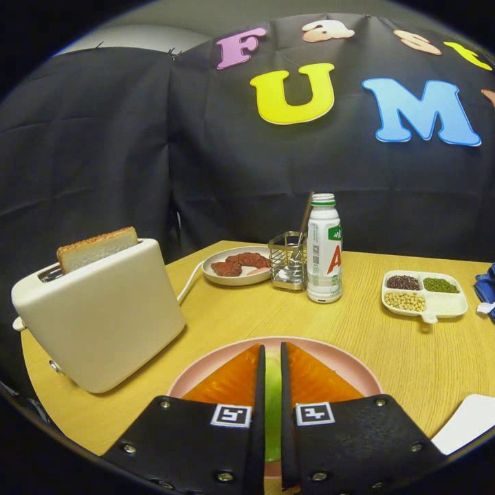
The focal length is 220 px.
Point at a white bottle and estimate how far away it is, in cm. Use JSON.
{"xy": [325, 251], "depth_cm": 34.0}
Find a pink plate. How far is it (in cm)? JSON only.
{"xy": [355, 363], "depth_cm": 18.7}
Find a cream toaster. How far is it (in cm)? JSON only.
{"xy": [107, 323], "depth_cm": 18.4}
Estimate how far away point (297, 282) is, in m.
0.414
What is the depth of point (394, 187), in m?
0.537
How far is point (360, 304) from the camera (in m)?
0.342
